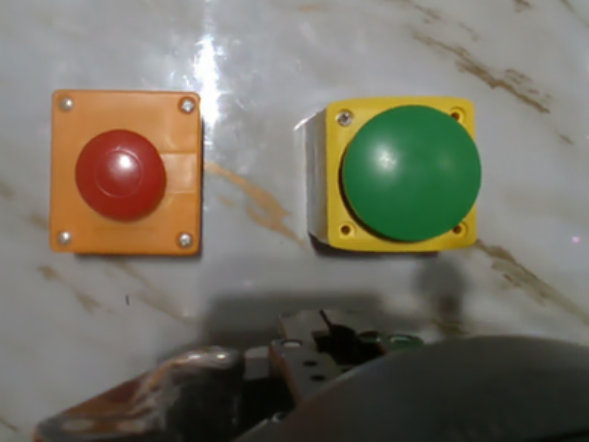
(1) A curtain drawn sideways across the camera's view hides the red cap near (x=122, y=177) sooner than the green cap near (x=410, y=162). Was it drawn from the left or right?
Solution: Left
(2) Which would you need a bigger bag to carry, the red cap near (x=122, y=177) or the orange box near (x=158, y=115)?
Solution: The orange box
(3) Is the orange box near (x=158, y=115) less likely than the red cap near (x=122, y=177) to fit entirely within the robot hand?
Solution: Yes
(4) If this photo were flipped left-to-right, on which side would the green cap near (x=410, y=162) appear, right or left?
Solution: Left
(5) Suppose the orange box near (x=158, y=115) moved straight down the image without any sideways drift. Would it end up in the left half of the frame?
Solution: Yes
